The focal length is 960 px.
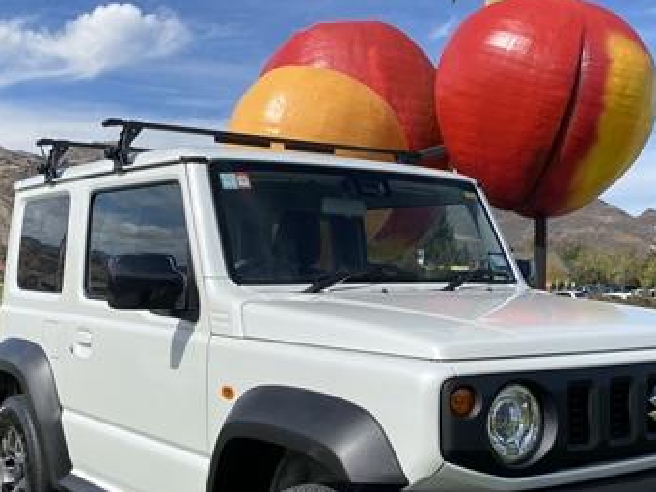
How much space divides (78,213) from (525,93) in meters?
5.52

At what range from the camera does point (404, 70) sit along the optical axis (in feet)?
34.2

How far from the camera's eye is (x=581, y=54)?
9.33 metres

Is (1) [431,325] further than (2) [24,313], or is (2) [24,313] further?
(2) [24,313]

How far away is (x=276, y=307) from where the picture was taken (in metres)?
3.48

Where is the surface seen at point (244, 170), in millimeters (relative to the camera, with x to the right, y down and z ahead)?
(-345, -309, 4064)

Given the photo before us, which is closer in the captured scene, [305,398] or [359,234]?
[305,398]

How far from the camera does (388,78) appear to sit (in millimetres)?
10241

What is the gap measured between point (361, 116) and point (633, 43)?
9.35ft

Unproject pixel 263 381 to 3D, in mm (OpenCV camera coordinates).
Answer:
(-228, 478, 3387)

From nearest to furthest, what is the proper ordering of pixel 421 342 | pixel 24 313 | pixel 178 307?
pixel 421 342
pixel 178 307
pixel 24 313

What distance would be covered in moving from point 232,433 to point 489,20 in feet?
23.9

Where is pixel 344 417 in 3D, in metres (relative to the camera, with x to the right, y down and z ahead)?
(0.05, 0.54, 2.99)

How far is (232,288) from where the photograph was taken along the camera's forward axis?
373 cm

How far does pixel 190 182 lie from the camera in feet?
13.1

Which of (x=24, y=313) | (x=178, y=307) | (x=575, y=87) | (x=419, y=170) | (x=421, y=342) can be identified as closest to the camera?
(x=421, y=342)

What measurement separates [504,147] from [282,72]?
2.41 metres

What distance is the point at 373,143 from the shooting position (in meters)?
9.64

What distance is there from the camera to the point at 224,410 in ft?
11.7

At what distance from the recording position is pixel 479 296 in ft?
13.5

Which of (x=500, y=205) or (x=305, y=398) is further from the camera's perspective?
(x=500, y=205)

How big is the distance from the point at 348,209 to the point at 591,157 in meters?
6.22

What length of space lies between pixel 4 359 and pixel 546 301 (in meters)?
3.11
